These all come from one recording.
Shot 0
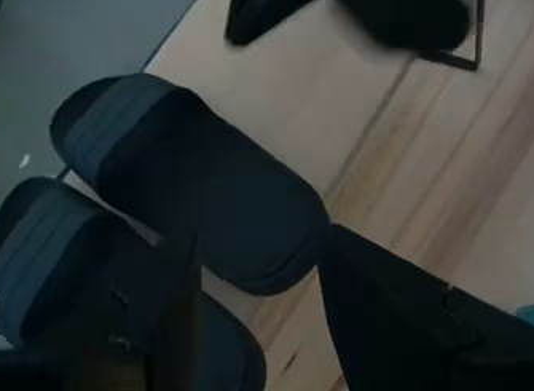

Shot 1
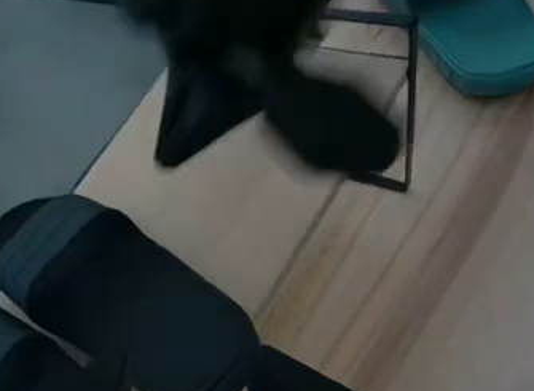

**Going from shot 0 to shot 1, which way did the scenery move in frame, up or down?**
down

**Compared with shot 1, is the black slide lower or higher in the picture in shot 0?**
higher

